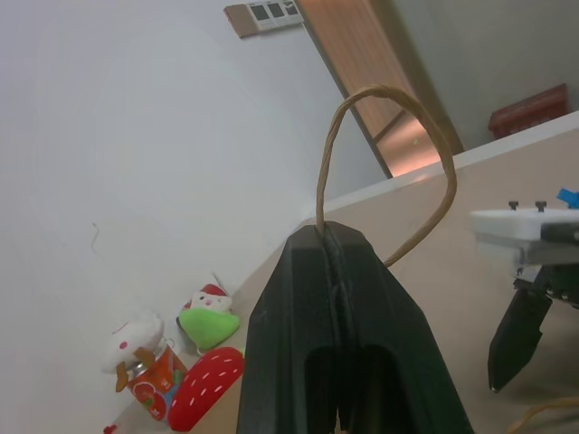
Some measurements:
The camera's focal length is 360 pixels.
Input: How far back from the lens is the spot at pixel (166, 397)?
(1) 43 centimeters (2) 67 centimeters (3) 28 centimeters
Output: 1
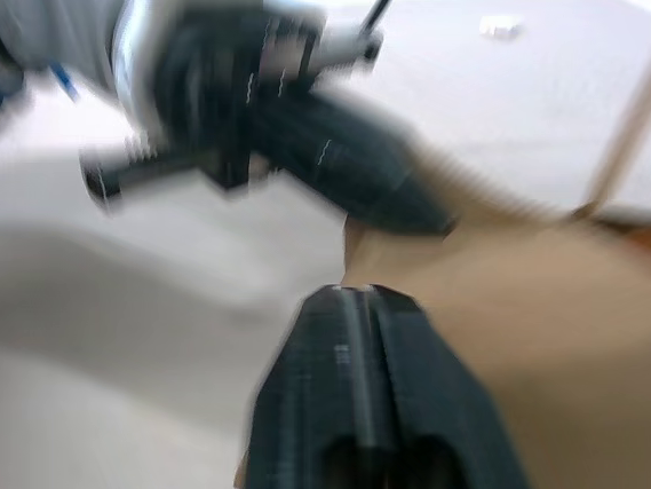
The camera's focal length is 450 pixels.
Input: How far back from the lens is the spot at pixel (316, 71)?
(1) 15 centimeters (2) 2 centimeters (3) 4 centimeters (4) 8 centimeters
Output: 1
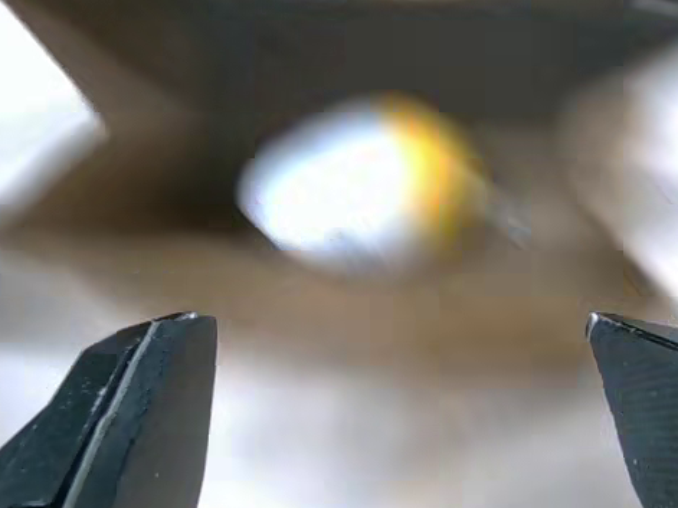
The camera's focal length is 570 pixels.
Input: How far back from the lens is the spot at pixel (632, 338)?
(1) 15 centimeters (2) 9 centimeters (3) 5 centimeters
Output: 2
